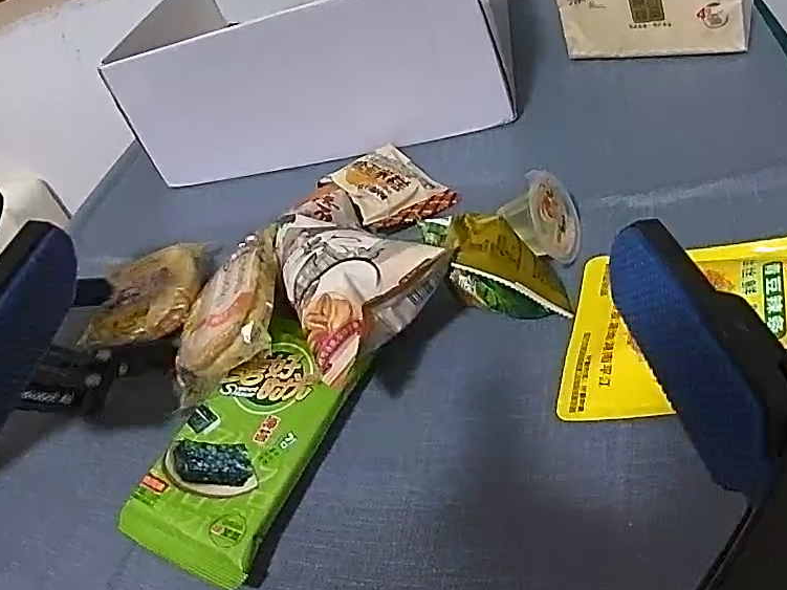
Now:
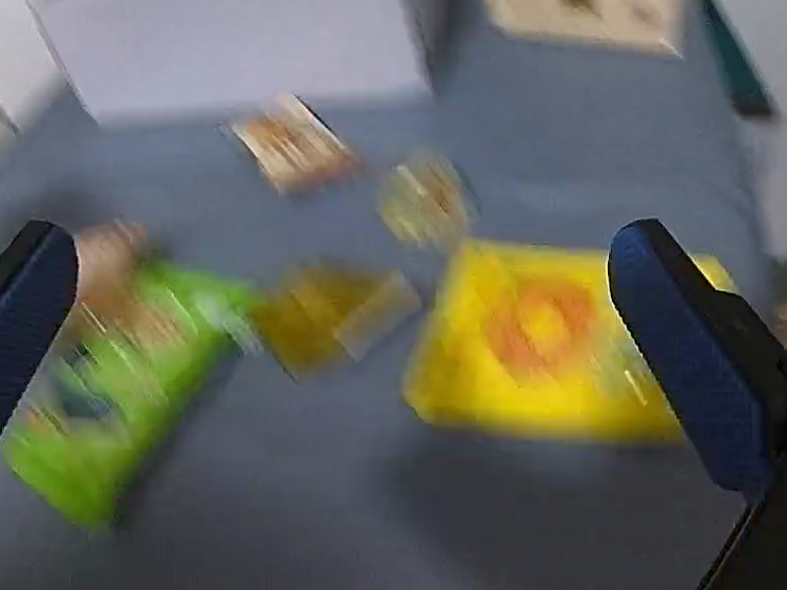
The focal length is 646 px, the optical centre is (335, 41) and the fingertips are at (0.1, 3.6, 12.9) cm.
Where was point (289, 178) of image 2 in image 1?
[391, 218]
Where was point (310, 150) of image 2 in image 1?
[407, 189]
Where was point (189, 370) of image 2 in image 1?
[316, 416]
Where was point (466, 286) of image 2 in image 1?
[598, 296]
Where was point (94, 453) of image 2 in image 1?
[223, 510]
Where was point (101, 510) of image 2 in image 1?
[232, 568]
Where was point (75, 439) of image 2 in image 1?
[201, 499]
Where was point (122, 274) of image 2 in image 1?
[237, 328]
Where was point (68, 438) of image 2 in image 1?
[193, 498]
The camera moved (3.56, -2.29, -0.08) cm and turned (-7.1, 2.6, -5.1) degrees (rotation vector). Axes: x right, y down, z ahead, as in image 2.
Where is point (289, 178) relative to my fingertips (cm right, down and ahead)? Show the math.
In image 1: (391, 218)
Lens distortion: small
Corrected for the turn = (391, 218) rotated by (7.1, -2.6, 5.1) degrees = (349, 137)
Parallax in x = 349 - 289 = 60 px
Pixels from centre = 349 - 335 = 14 px
Depth = (focal length × move right - pixels from centre × move ahead) / parallax = (646 × 3.56 - 14 × (-0.08)) / 60 = (2299.76 - (-1.12)) / 60 = 2300.88 / 60 = 38.3 cm
Right of the camera = (x - centre x) × depth / focal length = (289 - 335) × 38.3 / 646 = -2.7 cm
Down from the camera = (y - centre y) × depth / focal length = (178 - 41) × 38.3 / 646 = 8.1 cm
Offset = (right, down, depth) - fingertips = (-2.7, 8.1, 38.3) - (0.1, 3.6, 12.9) = (-2.8, 4.5, 25.4) cm
Would closing now pinch that exact spot? no
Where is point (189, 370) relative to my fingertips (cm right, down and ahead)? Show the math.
In image 1: (316, 416)
Lens distortion: too large to triangulate
Estimated depth ≈ 26.9 cm
Right of the camera ≈ -6.8 cm
Down from the camera ≈ 15.4 cm
Offset = (right, down, depth) - fingertips = (-6.8, 15.4, 26.9) - (0.1, 3.6, 12.9) = (-6.9, 11.8, 14.0) cm
Would closing now pinch that exact spot? no
